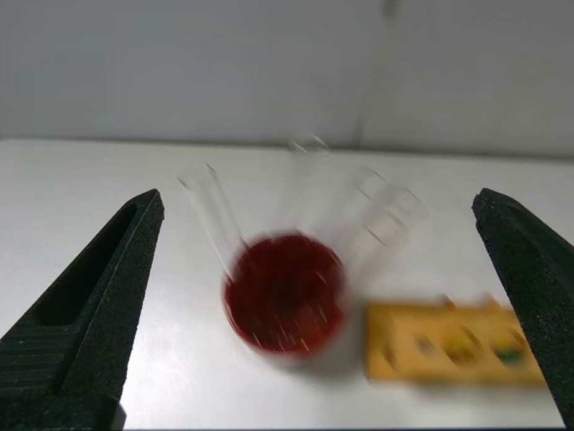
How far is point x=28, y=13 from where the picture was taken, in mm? The camera is 295 mm from point x=28, y=13.
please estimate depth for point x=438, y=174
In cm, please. Looks like 40.7 cm.
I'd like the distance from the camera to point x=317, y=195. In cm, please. Depth: 39.8 cm.
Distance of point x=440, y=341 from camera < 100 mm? no
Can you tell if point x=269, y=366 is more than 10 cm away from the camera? yes
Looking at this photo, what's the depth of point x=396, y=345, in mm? Looks like 245 mm.
